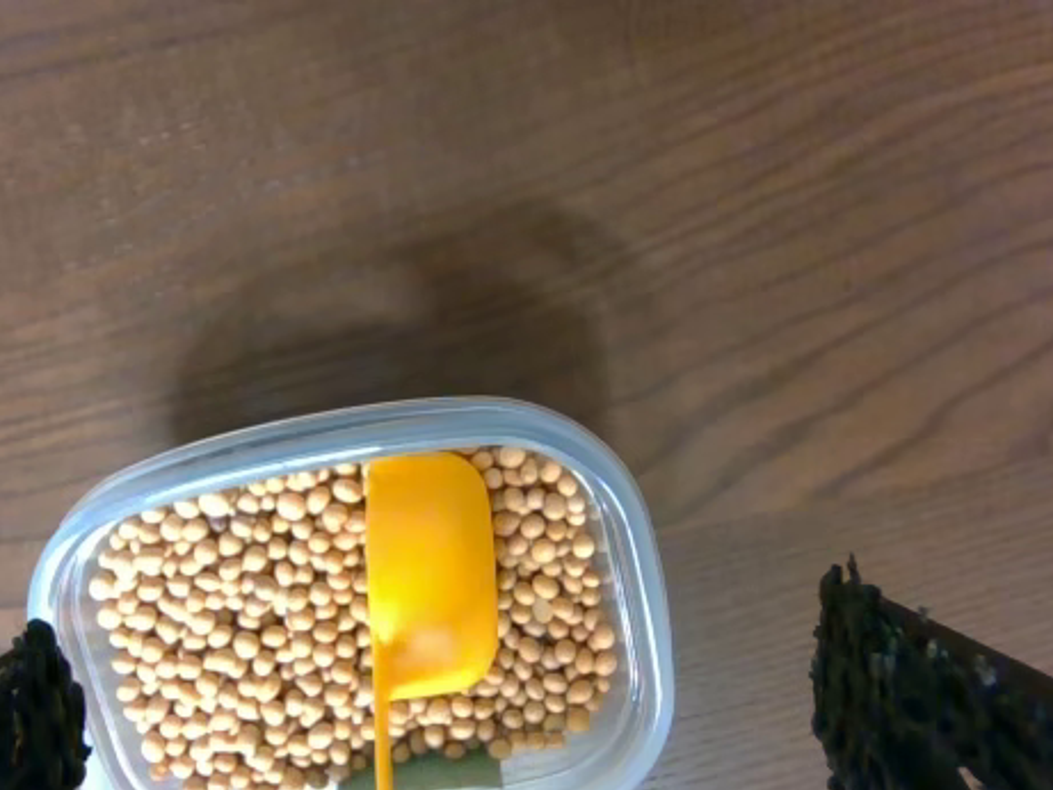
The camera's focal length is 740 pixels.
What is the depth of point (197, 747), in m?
0.21
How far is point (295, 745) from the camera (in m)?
0.21
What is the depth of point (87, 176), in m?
0.24
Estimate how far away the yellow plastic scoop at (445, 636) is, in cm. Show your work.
Actual span ≈ 3.1 cm
Opposite edges: (374, 639), (497, 634)
Apparent span = √((497 − 374)² + (639 − 634)²) = 123 px
Distance = focal length × actual span ÷ apparent span = 740 × 3.1 ÷ 123 = 18.7 cm
